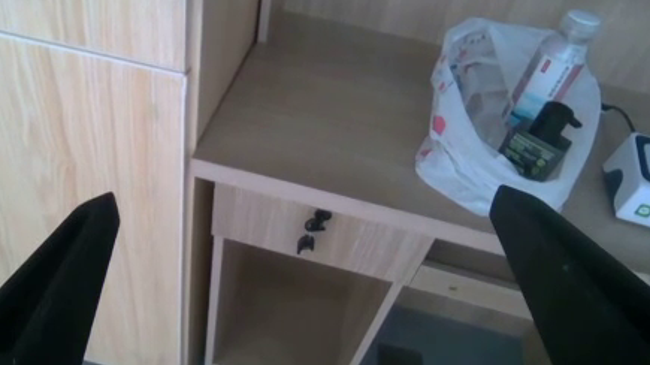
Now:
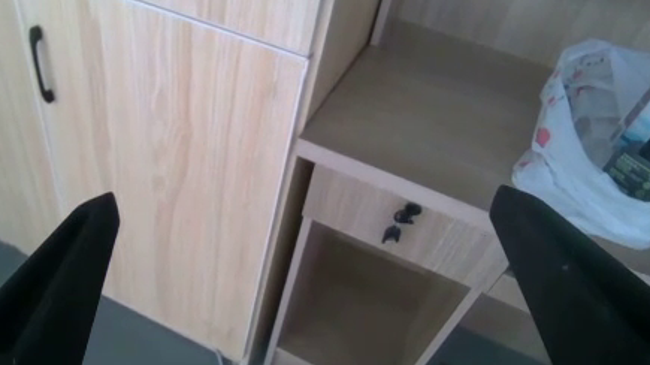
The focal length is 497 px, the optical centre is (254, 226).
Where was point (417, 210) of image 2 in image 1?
[327, 215]
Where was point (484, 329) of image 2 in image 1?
[412, 303]
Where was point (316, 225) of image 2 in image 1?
[228, 242]
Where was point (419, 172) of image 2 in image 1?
[322, 177]
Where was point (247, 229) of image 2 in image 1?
[157, 256]
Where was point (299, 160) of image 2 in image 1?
[197, 181]
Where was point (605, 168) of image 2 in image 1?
[501, 149]
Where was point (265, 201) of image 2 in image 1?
[169, 226]
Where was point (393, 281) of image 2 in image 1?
[321, 273]
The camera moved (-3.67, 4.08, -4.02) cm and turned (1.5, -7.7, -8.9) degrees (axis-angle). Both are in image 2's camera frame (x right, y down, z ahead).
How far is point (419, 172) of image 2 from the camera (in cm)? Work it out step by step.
Same point in image 1: (322, 177)
Lens distortion: small
Without the rotation = (322, 177) rotated by (-1.5, 7.7, 8.9) degrees = (397, 206)
Disparity in y = 206 − 172 = 34 px
Pixels from centre = 206 − 226 = -20 px
Depth = (focal length × move down − pixels from centre × move ahead) / disparity = (497 × 4.08 − (-20) × (-4.02)) / 34 = (2027.76 − 80.4) / 34 = 1947.36 / 34 = 57.3 cm
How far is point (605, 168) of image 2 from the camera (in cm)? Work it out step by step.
Same point in image 1: (501, 149)
Lens distortion: small
Without the rotation = (501, 149) rotated by (-1.5, 7.7, 8.9) degrees = (599, 204)
Disparity in y = 204 − 168 = 36 px
Pixels from centre = 204 − 226 = -22 px
Depth = (focal length × move down − pixels from centre × move ahead) / disparity = (497 × 4.08 − (-22) × (-4.02)) / 36 = (2027.76 − 88.44) / 36 = 1939.32 / 36 = 53.9 cm
